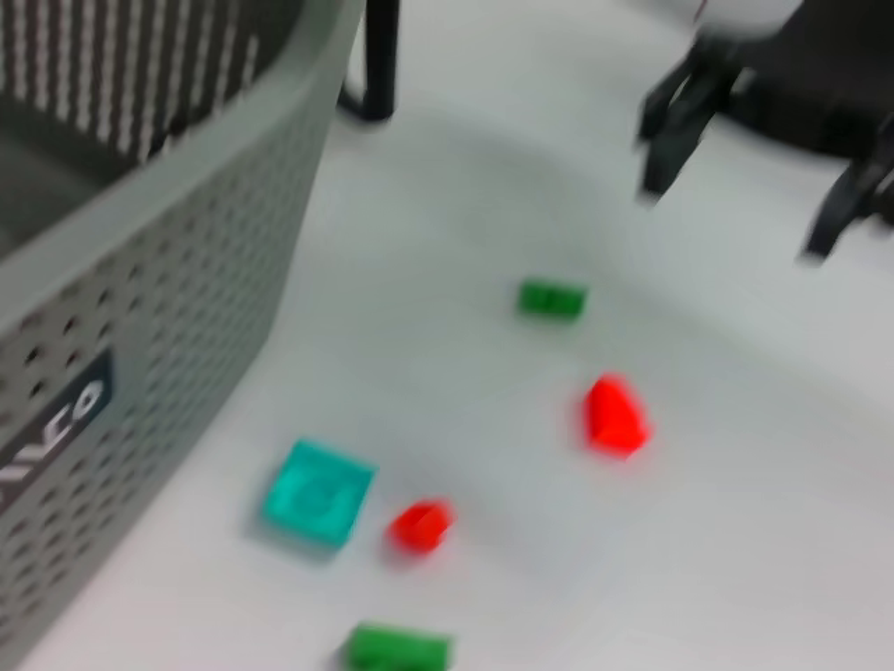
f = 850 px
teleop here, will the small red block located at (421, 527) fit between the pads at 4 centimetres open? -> yes
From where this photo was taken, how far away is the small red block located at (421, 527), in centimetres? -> about 30.2 centimetres
